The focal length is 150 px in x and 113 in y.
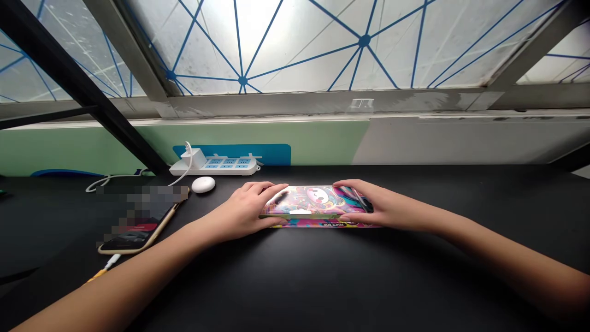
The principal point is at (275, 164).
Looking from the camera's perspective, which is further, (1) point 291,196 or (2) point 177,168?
(2) point 177,168

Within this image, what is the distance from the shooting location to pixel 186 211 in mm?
305

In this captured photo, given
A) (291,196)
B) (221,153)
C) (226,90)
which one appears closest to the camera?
(291,196)

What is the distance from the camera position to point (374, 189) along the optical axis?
0.253 m

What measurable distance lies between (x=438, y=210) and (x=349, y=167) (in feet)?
0.804

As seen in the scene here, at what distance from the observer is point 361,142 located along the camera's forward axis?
39.5 centimetres

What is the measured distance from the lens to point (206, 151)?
430 mm

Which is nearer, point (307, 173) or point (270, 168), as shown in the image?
point (307, 173)

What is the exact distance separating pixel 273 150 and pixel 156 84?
1.160ft

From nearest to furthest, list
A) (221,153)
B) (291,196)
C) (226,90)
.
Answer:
(291,196), (226,90), (221,153)

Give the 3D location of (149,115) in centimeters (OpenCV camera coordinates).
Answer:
(-40.1, -20.6, 46.2)

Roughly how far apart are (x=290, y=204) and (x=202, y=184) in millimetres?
218

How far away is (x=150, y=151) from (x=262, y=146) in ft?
1.029

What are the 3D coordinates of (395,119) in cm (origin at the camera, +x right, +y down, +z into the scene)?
(28.6, -14.2, 34.7)

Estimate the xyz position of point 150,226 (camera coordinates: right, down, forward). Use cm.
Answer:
(-22.9, 15.1, 26.6)

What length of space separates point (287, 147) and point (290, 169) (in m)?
0.096

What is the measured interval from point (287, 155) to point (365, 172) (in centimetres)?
23.4

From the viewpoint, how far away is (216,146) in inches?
16.66

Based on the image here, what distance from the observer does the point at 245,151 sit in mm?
434

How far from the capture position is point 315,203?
0.267m

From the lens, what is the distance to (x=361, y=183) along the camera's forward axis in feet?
0.864

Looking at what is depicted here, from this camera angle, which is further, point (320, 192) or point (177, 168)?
point (177, 168)

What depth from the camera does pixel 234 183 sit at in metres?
0.377
